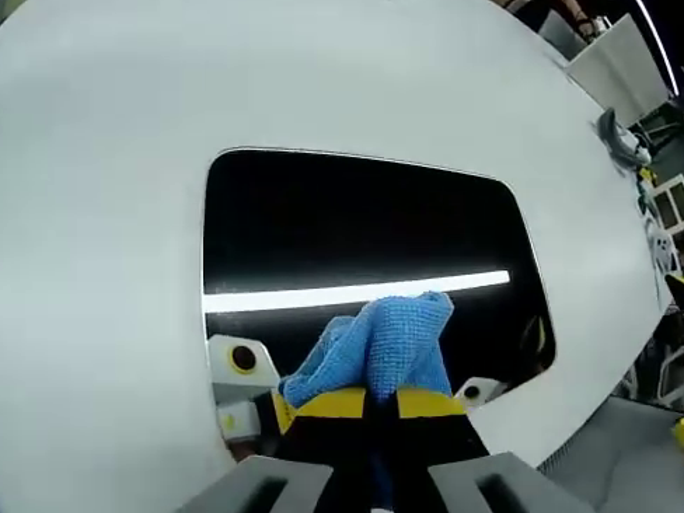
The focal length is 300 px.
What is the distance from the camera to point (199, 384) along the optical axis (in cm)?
11.5

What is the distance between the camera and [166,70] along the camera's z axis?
0.163 metres

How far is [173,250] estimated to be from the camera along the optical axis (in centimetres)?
12.9

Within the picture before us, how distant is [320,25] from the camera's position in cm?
23.8

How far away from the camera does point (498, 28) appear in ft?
1.726

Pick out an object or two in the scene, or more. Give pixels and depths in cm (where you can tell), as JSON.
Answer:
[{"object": "blue cleaning cloth", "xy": [383, 341], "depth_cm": 11.4}, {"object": "dark rectangular mirror", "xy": [362, 250]}, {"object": "white table", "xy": [124, 145]}]

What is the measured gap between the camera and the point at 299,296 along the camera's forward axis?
0.452 feet

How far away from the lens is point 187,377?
114 mm

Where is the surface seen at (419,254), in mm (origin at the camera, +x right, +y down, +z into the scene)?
(45, -1, 169)

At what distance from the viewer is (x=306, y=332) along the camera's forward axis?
0.133 metres

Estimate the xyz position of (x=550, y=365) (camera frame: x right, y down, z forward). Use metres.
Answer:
(0.157, 0.083, 0.175)

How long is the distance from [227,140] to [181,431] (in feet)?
0.509

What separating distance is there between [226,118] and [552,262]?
288 millimetres

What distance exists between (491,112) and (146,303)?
35.7 centimetres

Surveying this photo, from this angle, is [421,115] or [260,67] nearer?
[260,67]

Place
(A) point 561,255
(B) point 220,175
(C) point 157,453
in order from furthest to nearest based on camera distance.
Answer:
(A) point 561,255 → (B) point 220,175 → (C) point 157,453

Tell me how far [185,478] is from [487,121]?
14.81 inches

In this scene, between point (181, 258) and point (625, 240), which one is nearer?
point (181, 258)
